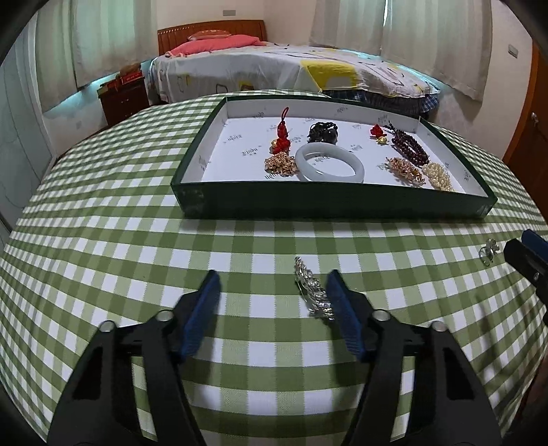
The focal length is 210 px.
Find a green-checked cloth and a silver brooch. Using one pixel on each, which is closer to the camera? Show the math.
Green-checked cloth: at (103, 243), depth ≈ 13.9 cm
Silver brooch: at (318, 305), depth ≈ 10.9 cm
Depths: 10.9 < 13.9
Answer: silver brooch
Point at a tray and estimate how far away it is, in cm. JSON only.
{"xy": [204, 185], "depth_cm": 13.1}
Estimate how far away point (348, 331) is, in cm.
7.5
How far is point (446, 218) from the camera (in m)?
0.160
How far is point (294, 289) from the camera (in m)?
0.123
